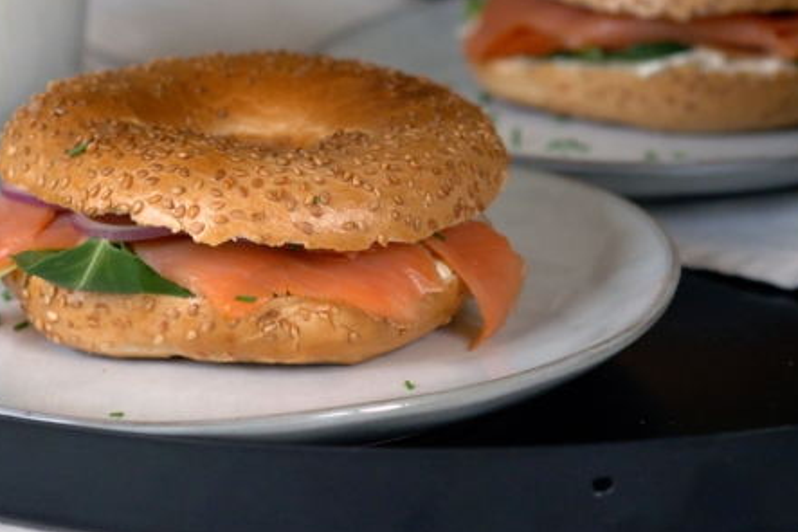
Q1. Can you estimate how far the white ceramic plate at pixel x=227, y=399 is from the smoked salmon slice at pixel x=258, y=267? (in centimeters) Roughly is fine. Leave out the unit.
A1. 3

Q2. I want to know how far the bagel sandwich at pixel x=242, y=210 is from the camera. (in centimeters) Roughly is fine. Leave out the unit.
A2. 45

